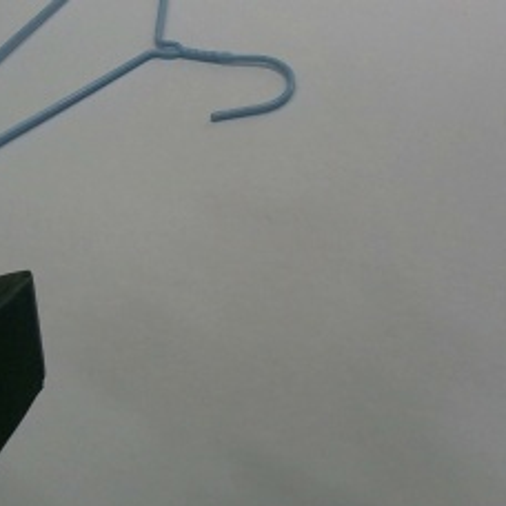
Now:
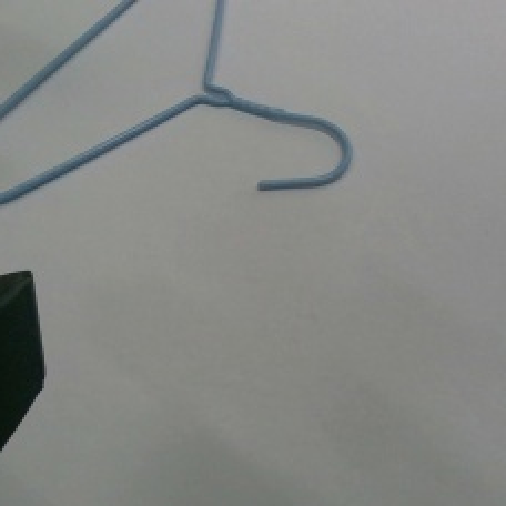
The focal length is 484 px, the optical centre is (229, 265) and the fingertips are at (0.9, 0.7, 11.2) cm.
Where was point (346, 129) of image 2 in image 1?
[289, 62]
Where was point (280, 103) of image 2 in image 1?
[226, 46]
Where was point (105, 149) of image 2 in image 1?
[67, 104]
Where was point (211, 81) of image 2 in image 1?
[162, 36]
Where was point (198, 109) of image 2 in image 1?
[151, 63]
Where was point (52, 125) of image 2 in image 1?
[16, 90]
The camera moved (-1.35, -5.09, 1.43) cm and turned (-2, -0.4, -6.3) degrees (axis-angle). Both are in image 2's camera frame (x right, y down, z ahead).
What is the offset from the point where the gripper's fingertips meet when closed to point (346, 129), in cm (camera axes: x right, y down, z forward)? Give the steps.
In image 1: (289, 62)
Lens distortion: small
Without the rotation = (289, 62) rotated by (2, 0.4, 6.3) degrees = (317, 50)
Parallax in y = 50 - 129 = -79 px
Pixels from centre = 50 - 265 = -215 px
Depth = (focal length * move down - pixels from centre * move ahead) / parallax = (484 * (-5.09) - (-215) * 1.43) / (-79) = (-2463.56 - (-307.45)) / (-79) = -2156.11 / (-79) = 27.3 cm
Right of the camera = (x - centre x) * depth / focal length = (346 - 229) * 27.3 / 484 = 6.6 cm
Down from the camera = (y - centre y) * depth / focal length = (129 - 265) * 27.3 / 484 = -7.7 cm
From the fingertips = (right, down, depth) - fingertips = (6.6, -7.7, 27.3) - (0.9, 0.7, 11.2) = (5.7, -8.4, 16.1) cm
Would the fingertips close on that exact spot? no
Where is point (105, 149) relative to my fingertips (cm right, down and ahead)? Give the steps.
In image 1: (67, 104)
Lens distortion: small
Without the rotation = (67, 104) rotated by (2, 0.4, 6.3) degrees = (88, 69)
Parallax in y = 69 - 149 = -80 px
Pixels from centre = 69 - 265 = -196 px
Depth = (focal length * move down - pixels from centre * move ahead) / parallax = (484 * (-5.09) - (-196) * 1.43) / (-80) = (-2463.56 - (-280.28)) / (-80) = -2183.28 / (-80) = 27.3 cm
Right of the camera = (x - centre x) * depth / focal length = (105 - 229) * 27.3 / 484 = -7.0 cm
Down from the camera = (y - centre y) * depth / focal length = (149 - 265) * 27.3 / 484 = -6.5 cm
From the fingertips = (right, down, depth) - fingertips = (-7.0, -6.5, 27.3) - (0.9, 0.7, 11.2) = (-7.9, -7.2, 16.1) cm
Would the fingertips close on that exact spot? no
